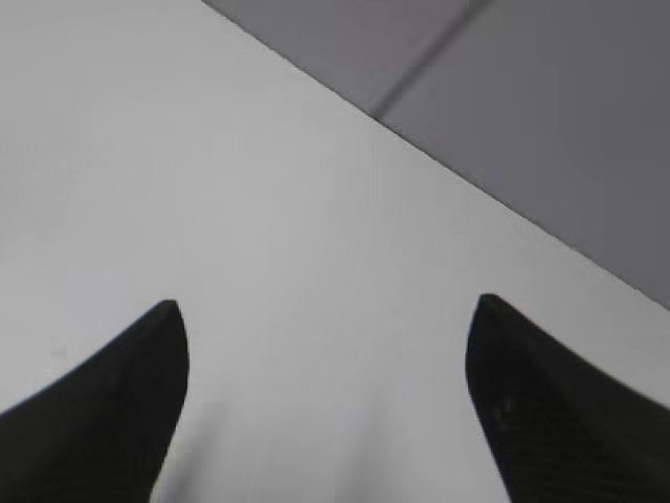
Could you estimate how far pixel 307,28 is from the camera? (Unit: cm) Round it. About 29 cm.
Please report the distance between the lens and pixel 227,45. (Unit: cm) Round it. About 30 cm.
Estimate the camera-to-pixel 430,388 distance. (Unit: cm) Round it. About 27 cm.
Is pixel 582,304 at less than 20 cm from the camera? No.
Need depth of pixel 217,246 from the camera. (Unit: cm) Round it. About 25 cm.
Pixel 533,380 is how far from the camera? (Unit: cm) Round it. About 9 cm.
